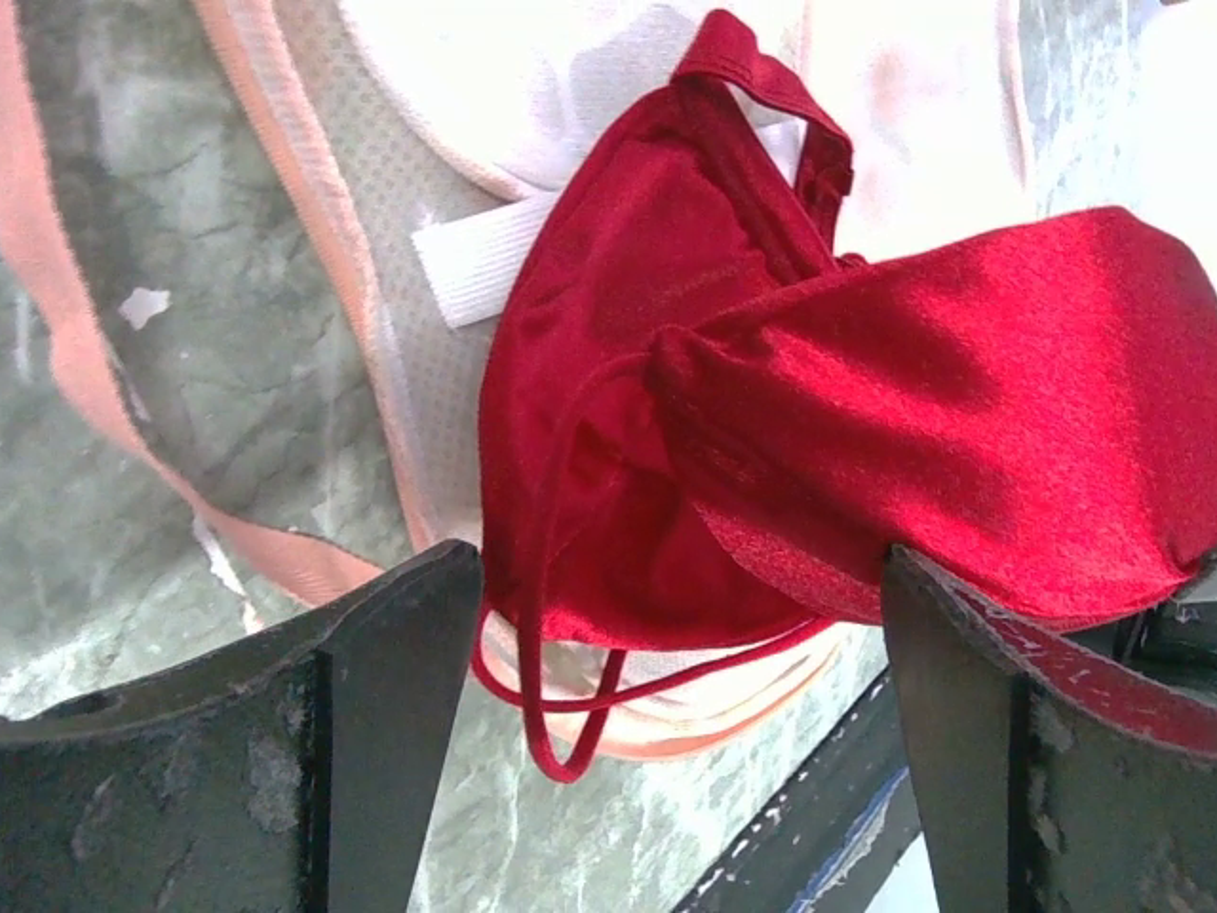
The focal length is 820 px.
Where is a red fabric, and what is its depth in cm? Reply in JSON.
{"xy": [771, 407], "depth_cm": 14.5}
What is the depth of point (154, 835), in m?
0.063
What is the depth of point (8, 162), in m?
0.136
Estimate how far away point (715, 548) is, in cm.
17.2
